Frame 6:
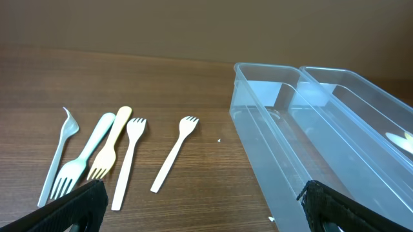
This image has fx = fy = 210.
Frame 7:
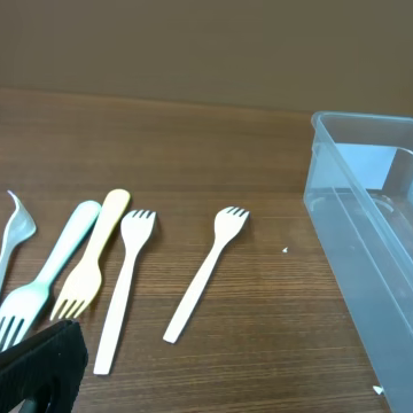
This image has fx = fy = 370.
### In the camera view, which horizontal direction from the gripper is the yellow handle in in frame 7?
left

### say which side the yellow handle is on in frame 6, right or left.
left

